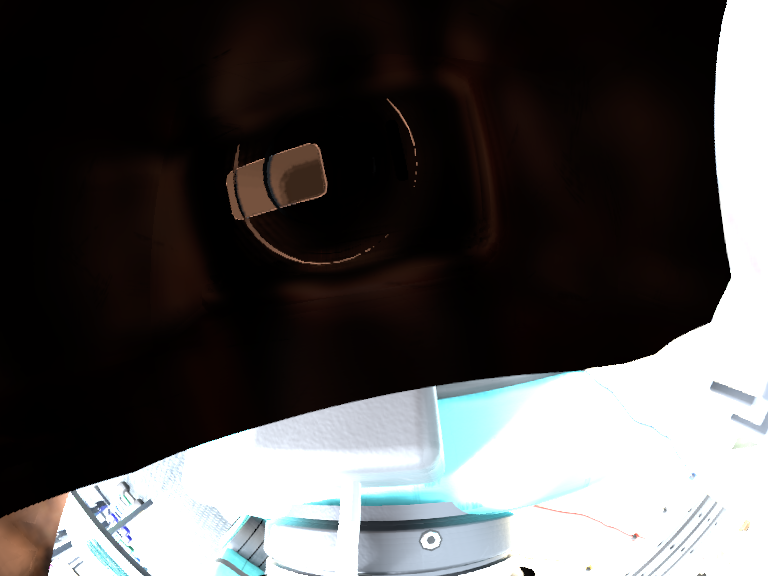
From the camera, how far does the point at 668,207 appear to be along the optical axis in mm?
12

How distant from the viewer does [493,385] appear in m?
0.06

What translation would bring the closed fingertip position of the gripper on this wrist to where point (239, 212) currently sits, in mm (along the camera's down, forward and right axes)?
(12, -95, -32)

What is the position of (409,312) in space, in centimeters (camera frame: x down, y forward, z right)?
(0.3, 3.8, 0.3)

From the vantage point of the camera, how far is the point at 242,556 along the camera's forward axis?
0.39 meters

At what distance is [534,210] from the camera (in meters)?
0.04

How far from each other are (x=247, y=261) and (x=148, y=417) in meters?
0.05

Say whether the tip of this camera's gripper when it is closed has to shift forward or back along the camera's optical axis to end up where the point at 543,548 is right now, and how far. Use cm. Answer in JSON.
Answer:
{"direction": "forward", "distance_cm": 6.2}

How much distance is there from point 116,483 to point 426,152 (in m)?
3.12

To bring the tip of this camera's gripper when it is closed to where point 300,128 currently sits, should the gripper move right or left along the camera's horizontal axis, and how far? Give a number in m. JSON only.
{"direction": "left", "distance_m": 0.017}

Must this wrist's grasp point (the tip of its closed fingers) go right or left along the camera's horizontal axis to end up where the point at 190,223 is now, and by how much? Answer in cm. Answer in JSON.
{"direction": "left", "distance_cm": 4.4}

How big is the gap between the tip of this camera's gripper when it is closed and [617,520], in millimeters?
435

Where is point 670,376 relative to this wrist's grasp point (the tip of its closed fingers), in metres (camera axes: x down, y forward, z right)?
(0.123, 0.043, 0.303)

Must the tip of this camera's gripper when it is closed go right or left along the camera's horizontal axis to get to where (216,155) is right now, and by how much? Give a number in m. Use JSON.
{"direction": "left", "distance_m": 0.038}

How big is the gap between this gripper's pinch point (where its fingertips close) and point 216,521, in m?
2.06

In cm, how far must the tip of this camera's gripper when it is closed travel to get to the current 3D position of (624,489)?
37.9

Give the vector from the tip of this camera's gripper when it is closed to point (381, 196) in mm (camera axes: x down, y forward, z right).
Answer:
(11, -97, 1)

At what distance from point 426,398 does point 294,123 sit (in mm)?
58

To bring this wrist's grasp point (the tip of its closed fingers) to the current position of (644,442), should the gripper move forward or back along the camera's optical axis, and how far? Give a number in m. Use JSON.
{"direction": "forward", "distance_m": 0.047}

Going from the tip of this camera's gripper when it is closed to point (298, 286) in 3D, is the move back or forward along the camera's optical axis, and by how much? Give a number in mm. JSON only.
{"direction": "back", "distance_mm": 95}
